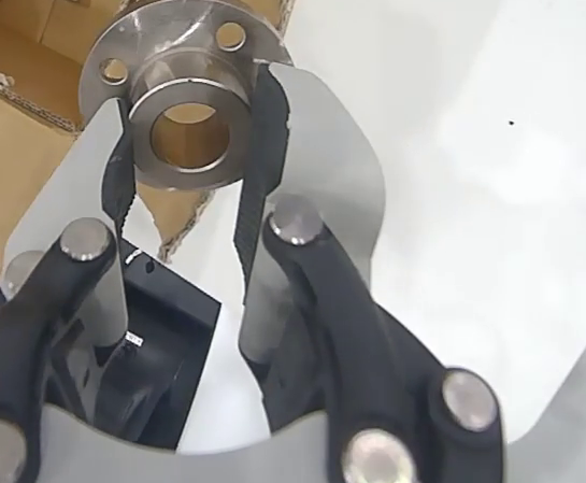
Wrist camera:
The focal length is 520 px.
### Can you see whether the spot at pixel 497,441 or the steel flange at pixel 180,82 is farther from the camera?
The steel flange at pixel 180,82.

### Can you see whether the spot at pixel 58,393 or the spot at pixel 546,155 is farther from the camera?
The spot at pixel 546,155.

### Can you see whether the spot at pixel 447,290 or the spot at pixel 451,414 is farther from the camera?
The spot at pixel 447,290.

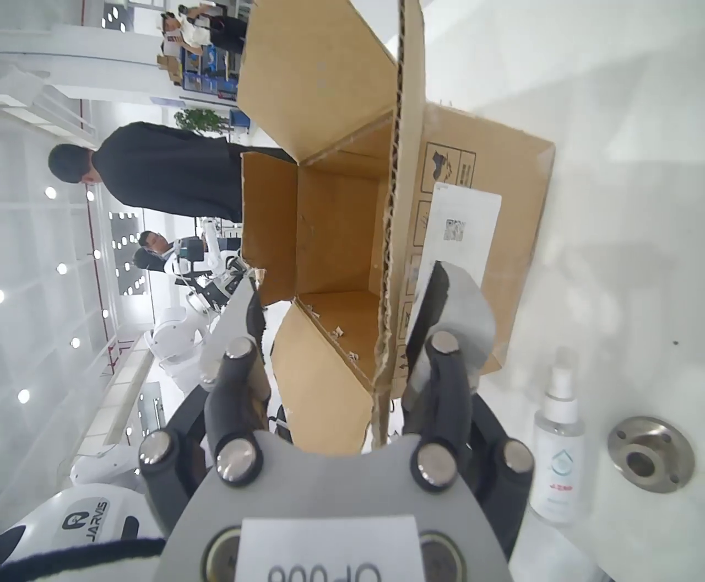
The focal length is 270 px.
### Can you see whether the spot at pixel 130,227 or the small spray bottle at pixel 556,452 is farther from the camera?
The spot at pixel 130,227.

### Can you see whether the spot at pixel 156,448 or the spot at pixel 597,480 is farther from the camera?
The spot at pixel 597,480.

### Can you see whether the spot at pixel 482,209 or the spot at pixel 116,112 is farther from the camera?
The spot at pixel 116,112.

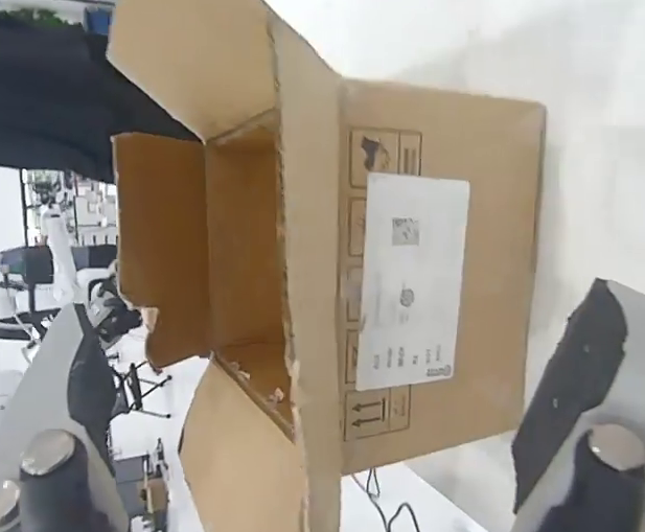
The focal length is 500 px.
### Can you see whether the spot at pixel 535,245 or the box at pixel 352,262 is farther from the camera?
The spot at pixel 535,245.

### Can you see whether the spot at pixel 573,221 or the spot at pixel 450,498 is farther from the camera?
The spot at pixel 450,498.

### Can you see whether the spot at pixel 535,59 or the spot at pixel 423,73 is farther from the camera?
The spot at pixel 423,73.

